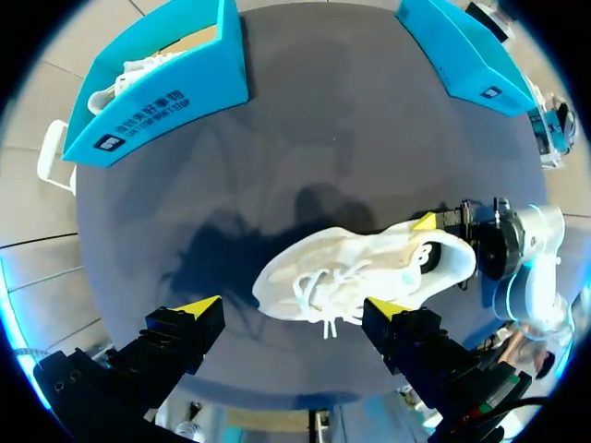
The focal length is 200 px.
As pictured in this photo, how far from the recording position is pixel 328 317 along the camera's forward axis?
19.0 cm

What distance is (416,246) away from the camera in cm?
17.8

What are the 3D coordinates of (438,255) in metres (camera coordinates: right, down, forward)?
(0.214, 0.043, 0.231)

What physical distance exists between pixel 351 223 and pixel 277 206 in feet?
0.355

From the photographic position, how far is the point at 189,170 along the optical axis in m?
0.273

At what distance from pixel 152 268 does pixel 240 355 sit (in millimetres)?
232

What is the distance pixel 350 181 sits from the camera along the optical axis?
0.877ft

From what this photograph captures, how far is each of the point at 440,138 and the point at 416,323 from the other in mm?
351

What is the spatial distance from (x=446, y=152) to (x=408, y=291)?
26.2 centimetres

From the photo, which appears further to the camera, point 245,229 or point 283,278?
point 245,229

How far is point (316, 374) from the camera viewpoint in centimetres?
29.5

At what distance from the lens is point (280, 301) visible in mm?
215

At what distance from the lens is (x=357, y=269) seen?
0.182 metres

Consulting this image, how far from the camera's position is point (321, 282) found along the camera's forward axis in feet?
0.642

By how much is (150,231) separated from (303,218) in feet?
0.902

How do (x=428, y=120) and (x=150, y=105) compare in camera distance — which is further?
(x=428, y=120)

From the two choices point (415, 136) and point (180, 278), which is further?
point (180, 278)

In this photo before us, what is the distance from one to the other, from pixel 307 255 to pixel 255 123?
20.8 centimetres

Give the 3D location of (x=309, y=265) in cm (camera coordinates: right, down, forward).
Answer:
(1.8, 4.4, 21.5)

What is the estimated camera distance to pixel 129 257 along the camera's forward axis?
292mm

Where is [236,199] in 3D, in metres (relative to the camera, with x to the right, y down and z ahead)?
(-0.083, -0.038, 0.275)
